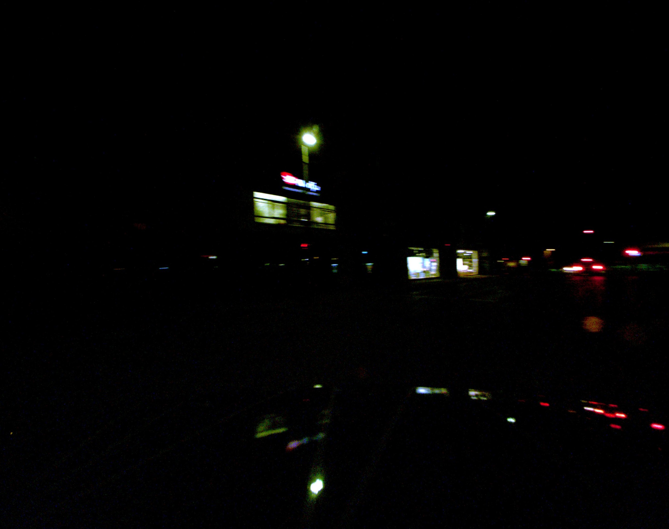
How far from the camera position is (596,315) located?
7.05 metres

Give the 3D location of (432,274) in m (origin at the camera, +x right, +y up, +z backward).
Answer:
(11.31, -0.85, -27.43)

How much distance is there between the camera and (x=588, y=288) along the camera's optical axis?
13.9 m

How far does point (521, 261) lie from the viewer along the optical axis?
185ft

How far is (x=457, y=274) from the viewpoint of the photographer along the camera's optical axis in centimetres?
3039

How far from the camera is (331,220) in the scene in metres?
17.4

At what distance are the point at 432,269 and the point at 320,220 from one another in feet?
56.4

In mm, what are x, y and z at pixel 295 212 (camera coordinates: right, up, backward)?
(-2662, 3611, -15695)

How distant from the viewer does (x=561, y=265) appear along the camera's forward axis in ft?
238

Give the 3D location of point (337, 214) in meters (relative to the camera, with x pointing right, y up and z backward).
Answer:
(0.10, 3.99, -17.74)

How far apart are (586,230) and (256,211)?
46823 mm

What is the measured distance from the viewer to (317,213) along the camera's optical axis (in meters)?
16.7

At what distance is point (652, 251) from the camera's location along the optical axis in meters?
39.9

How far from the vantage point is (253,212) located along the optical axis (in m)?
13.8
